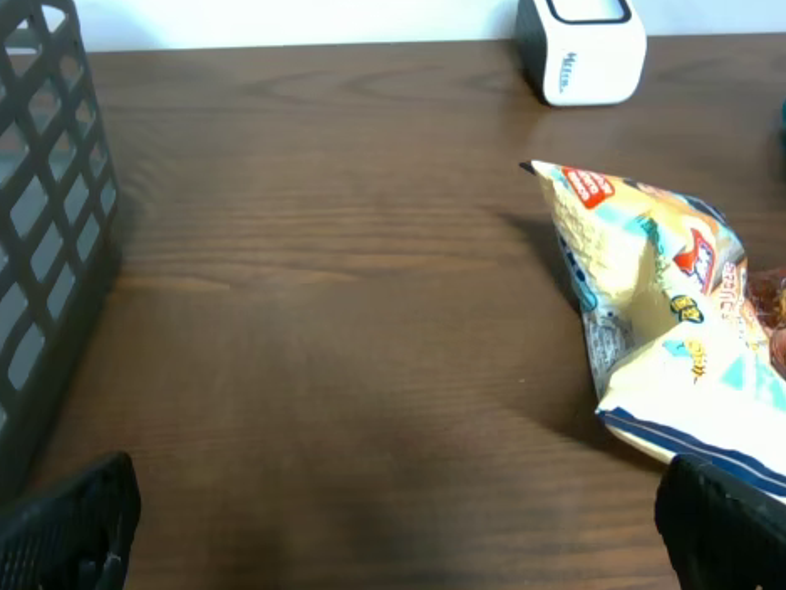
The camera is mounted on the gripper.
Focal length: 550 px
Query: The gripper tips — how far from the snack bag at (x=698, y=399), in inches?
Result: 5.3
Query: What forward distance along the gripper's pointing direction separates the fingertips from the grey basket at (x=5, y=309), in inches?
Result: 4.2
Query: Identify whether the grey basket at (x=5, y=309) is left or right of the gripper in the image.
Result: left
